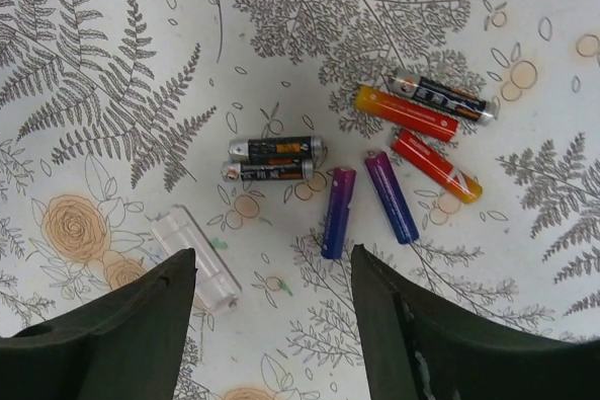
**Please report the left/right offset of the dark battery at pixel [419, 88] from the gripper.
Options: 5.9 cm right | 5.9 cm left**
5.9 cm right

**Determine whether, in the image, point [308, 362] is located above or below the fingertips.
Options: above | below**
below

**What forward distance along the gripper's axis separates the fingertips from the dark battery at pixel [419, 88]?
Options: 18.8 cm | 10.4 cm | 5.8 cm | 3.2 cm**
5.8 cm

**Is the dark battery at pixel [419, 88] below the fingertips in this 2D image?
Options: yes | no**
no

